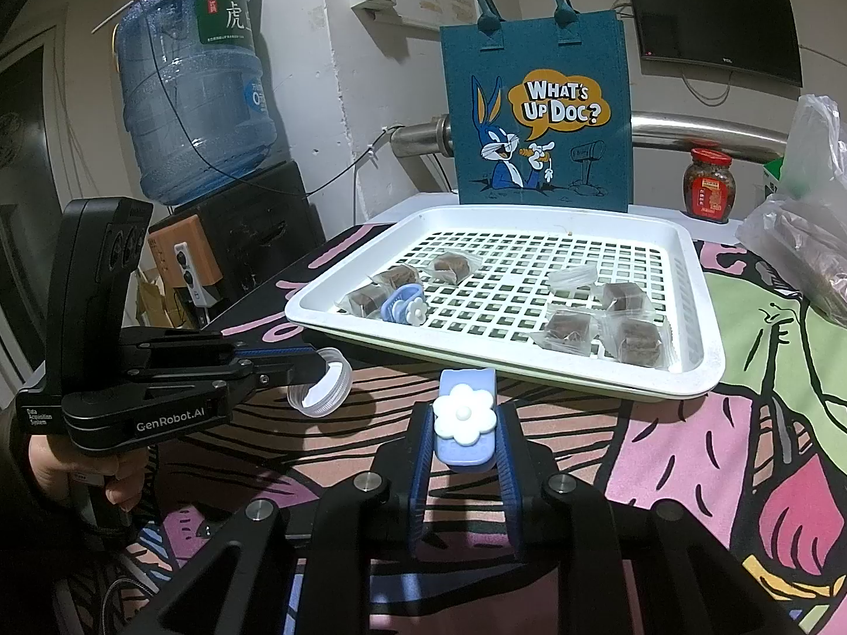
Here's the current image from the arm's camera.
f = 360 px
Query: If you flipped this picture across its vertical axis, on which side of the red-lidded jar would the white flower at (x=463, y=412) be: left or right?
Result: Right
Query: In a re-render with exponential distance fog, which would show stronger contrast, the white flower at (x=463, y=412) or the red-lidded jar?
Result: The white flower
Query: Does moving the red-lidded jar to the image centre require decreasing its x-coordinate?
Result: Yes
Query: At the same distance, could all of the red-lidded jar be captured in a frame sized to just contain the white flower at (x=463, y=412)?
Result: No
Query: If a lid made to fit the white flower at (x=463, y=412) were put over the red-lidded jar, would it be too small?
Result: Yes
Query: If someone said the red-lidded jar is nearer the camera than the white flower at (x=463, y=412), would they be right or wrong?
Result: Wrong
